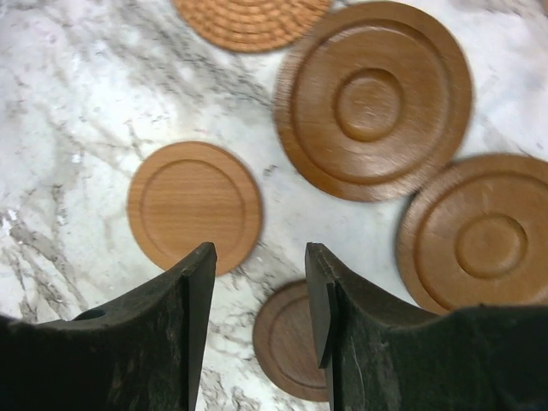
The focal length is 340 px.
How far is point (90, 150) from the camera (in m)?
0.22
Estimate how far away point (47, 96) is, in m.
0.22
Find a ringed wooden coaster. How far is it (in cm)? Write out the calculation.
Pixel: (194, 196)
Opposite edges: (129, 200), (261, 213)
Size in the image = √((261 − 129)² + (213 − 200)²) = 133 px
Actual size ≈ 8.7 cm
Depth = focal length × actual size ÷ size in the image = 340 × 8.7 ÷ 133 = 22.2 cm
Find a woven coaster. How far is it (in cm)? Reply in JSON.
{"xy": [248, 26], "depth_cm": 19.2}
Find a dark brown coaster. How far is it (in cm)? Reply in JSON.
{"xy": [282, 331], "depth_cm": 22.4}
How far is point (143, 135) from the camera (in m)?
0.22
